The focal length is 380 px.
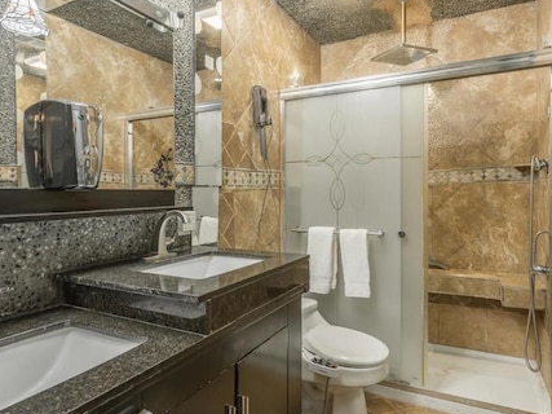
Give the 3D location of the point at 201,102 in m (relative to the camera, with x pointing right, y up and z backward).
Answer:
(-0.36, 0.50, -1.81)

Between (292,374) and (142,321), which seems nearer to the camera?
(142,321)

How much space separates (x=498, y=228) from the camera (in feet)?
9.42

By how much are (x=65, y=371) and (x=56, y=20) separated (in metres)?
1.03

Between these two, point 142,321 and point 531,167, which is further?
point 531,167

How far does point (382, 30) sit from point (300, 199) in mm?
1574

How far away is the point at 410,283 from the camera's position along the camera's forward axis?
224 cm

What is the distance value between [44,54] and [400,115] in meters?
1.82

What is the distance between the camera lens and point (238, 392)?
3.51 ft

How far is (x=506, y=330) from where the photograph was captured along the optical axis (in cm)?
279

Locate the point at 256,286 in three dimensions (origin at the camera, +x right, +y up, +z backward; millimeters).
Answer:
(-59, -238, -1146)

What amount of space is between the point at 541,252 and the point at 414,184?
902 mm

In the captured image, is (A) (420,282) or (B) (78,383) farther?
(A) (420,282)

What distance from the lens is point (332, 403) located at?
6.52ft

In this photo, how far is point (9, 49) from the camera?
1.04 meters

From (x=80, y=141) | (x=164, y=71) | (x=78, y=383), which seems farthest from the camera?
(x=164, y=71)

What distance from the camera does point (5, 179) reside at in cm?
104

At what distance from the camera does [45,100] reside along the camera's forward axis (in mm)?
1118

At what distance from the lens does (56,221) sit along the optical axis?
1146 millimetres

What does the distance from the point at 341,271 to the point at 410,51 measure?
1.56 meters

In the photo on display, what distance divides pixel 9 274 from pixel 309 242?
1.72 meters

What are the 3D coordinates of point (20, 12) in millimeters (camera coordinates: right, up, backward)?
(-728, 553, -1065)

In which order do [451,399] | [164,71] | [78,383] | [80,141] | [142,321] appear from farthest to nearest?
[451,399] > [164,71] > [80,141] > [142,321] > [78,383]
